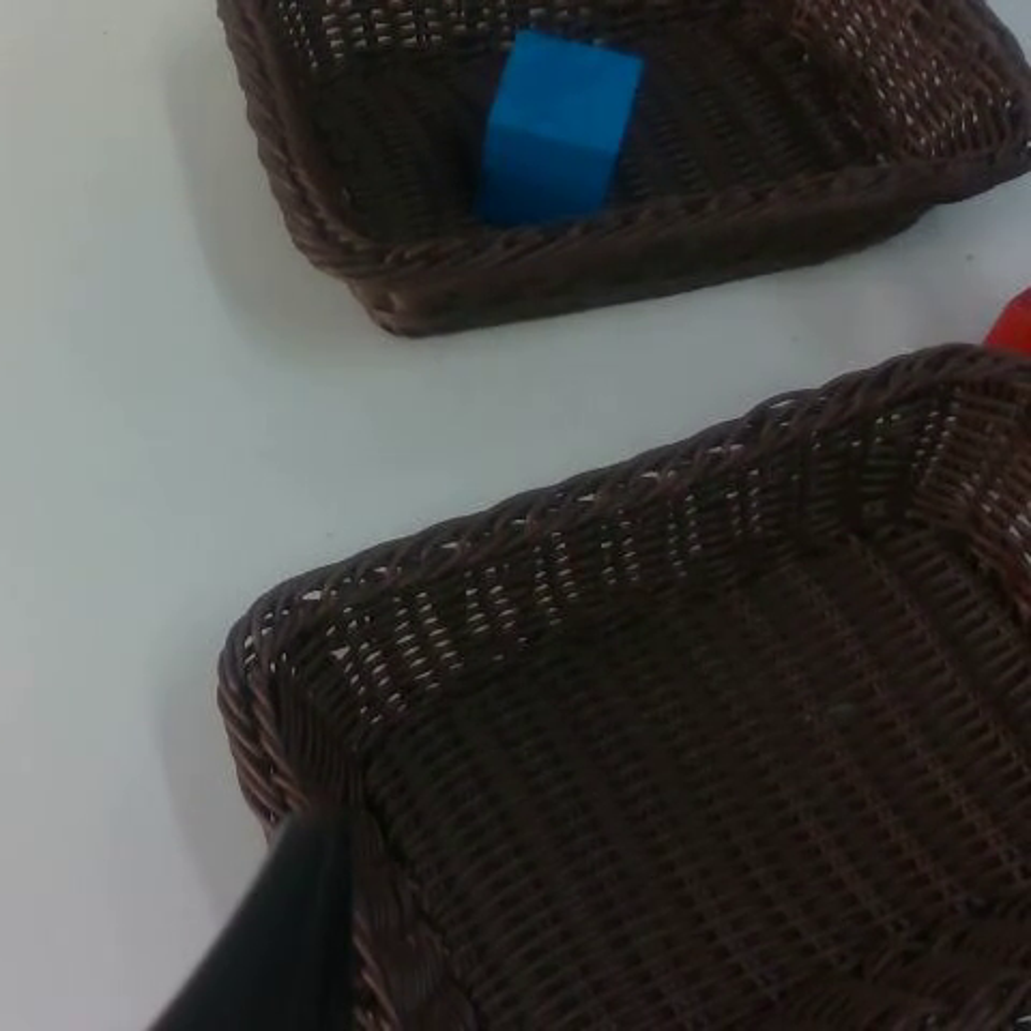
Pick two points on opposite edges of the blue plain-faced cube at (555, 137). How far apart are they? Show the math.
Real span ≈ 4.9 cm
Edge pixels: (487, 120), (616, 153)
Span in pixels = √((616 - 487)² + (153 - 120)²) = 133 px
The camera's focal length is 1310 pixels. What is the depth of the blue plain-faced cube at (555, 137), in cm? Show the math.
Depth = focal length × real span / span in pixels = 1310 × 4.9 / 133 = 48.3 cm
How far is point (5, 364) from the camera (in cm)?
51.0
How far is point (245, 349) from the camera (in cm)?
51.6
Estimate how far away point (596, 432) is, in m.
0.497
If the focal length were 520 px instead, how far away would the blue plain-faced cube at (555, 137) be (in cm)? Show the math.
Depth = focal length × real span / span in pixels = 520 × 4.9 / 133 = 19.2 cm
